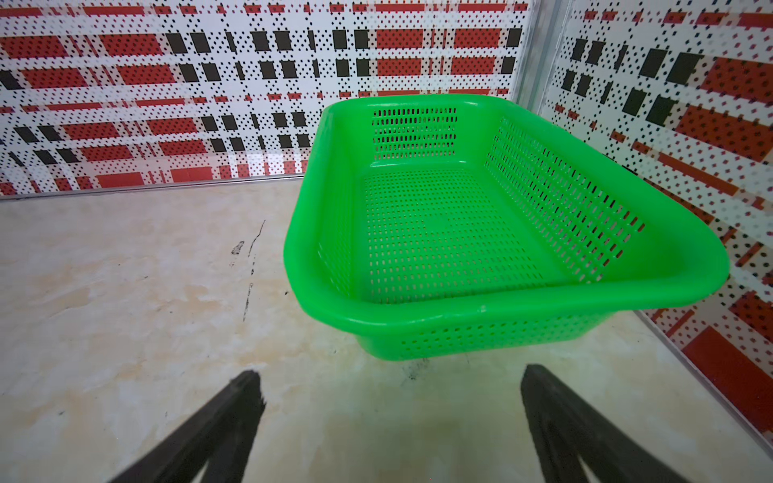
1. How far away is the green basket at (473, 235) from the hand's fingertips? Use m. Just the number.
0.24
